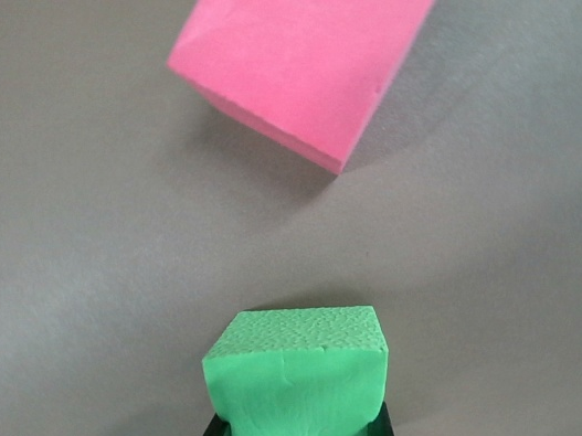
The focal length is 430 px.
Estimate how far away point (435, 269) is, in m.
0.19
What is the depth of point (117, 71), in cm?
17.7
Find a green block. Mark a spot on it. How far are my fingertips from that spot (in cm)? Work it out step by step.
Where the fingertips would meet: at (302, 422), depth: about 16.4 cm
Green block: at (297, 375), depth: about 13.2 cm
Forward = object depth - fingertip depth = 13.2 - 16.4 = -3.2 cm
Right of the fingertips: about 0.1 cm
Down from the fingertips: about -2.6 cm
Distance = sqrt(forward^2 + right^2 + down^2) = sqrt((-3.2)^2 + 0.1^2 + (-2.6)^2) = 4.1 cm
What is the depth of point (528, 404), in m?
0.20
